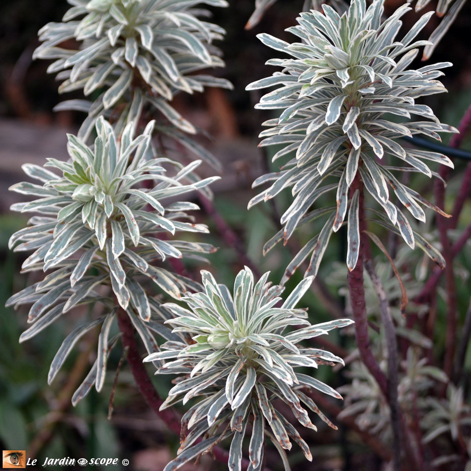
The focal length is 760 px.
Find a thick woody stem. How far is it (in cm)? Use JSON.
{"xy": [359, 299], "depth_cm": 42.8}
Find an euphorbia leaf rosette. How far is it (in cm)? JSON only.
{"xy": [104, 238], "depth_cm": 40.6}
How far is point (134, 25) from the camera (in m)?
0.500
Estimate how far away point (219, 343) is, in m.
0.389
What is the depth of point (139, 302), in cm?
43.1
